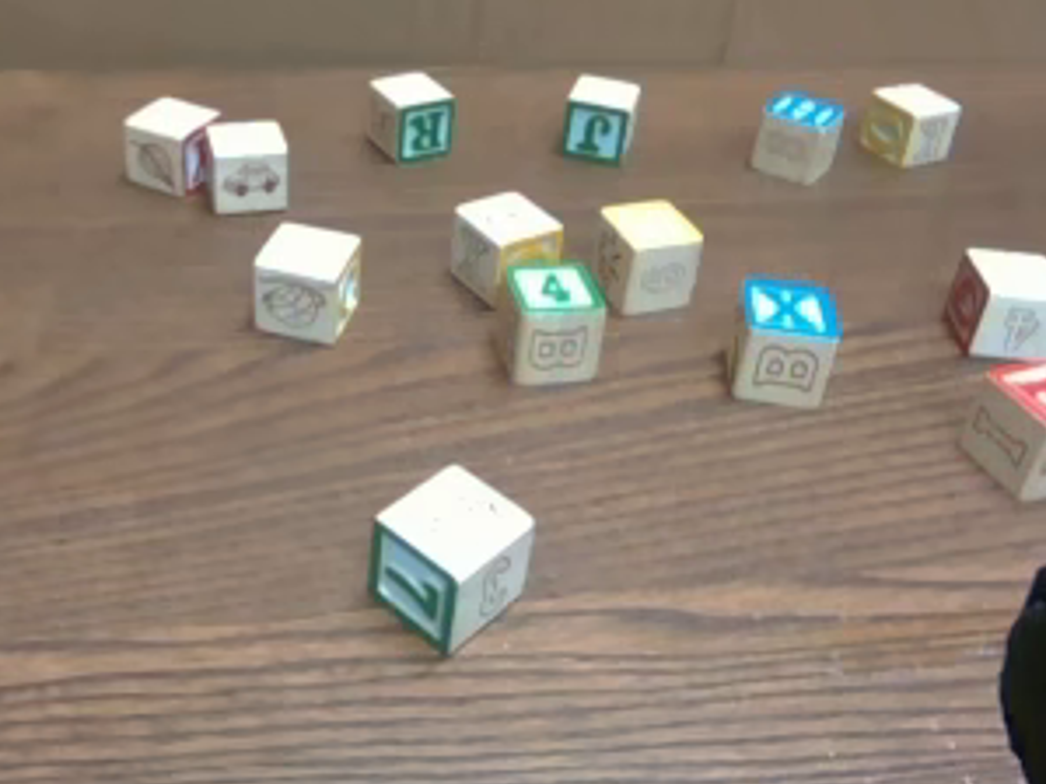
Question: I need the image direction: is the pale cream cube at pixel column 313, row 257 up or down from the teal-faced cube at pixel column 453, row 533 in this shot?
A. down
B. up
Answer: B

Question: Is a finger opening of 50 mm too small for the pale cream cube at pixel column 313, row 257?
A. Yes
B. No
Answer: B

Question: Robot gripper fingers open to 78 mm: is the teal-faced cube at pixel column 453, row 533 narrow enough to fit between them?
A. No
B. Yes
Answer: B

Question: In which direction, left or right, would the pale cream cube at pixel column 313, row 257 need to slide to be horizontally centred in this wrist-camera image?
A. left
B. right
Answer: B

